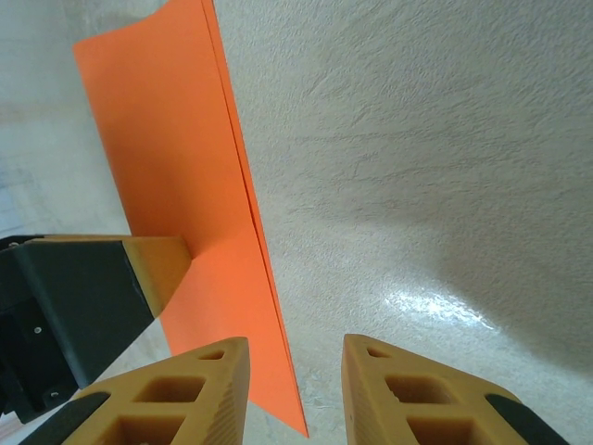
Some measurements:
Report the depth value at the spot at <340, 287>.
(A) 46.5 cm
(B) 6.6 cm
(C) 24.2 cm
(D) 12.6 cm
(D) 12.6 cm
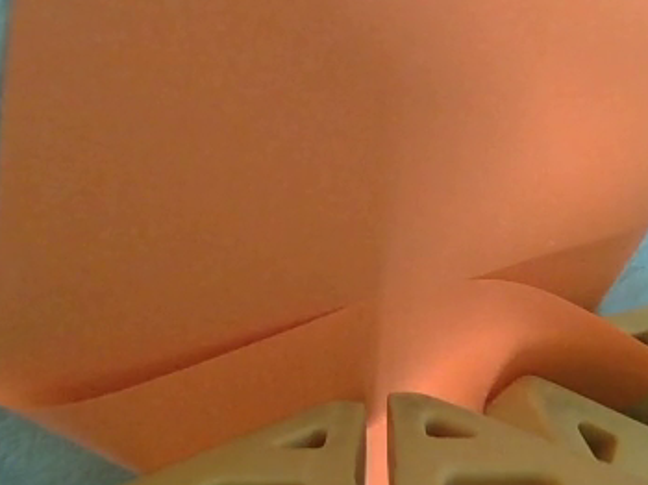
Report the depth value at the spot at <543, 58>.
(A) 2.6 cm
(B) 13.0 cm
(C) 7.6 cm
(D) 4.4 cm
(C) 7.6 cm
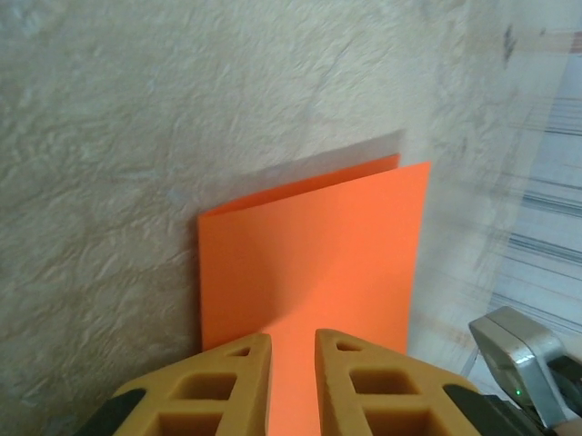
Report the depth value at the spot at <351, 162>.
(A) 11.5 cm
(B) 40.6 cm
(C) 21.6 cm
(A) 11.5 cm
